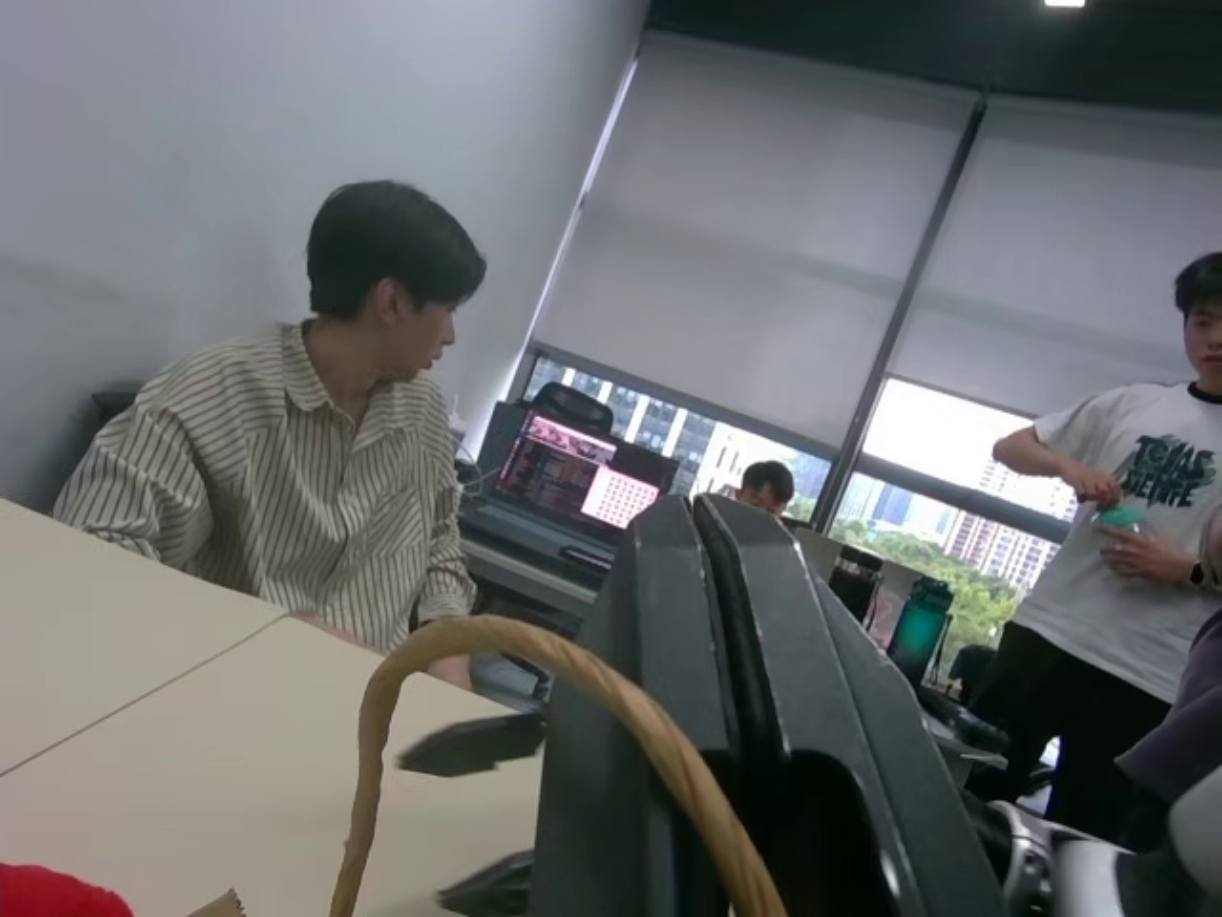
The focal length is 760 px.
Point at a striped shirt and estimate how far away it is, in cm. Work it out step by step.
Pixel: (231, 476)
Opposite edges: (135, 406), (459, 536)
Size in pixels = √((459 − 135)² + (536 − 406)²) = 349 px
Physical size ≈ 47.0 cm
Distance = focal length × physical size ÷ size in pixels = 760 × 47.0 ÷ 349 = 102.3 cm
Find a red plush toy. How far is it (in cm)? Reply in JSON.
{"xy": [31, 889], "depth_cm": 24.3}
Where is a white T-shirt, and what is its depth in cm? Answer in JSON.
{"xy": [1173, 488], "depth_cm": 142.6}
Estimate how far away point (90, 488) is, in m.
0.855
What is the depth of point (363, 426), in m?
1.016
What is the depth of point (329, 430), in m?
0.995
